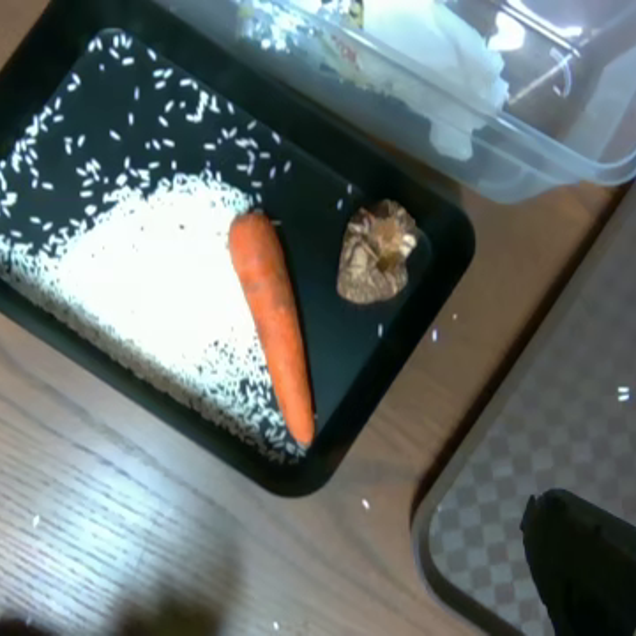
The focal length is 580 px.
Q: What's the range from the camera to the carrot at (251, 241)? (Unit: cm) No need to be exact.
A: 33
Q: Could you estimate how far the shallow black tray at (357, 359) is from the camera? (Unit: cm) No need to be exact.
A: 35
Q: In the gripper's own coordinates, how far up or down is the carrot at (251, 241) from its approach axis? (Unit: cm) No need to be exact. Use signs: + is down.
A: 3
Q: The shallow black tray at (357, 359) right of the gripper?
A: Yes
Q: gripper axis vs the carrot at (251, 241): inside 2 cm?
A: No
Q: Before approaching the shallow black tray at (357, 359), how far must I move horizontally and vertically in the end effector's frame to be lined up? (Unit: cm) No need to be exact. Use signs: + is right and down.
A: (6, 10)
